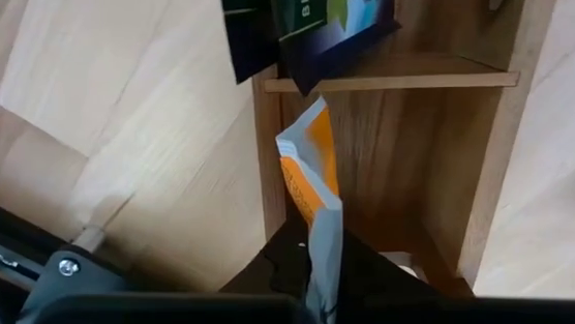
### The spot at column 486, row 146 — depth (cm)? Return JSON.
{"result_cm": 10.9}

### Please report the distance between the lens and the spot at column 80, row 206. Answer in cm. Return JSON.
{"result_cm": 17.3}

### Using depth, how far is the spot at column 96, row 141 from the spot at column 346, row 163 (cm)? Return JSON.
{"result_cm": 12.0}

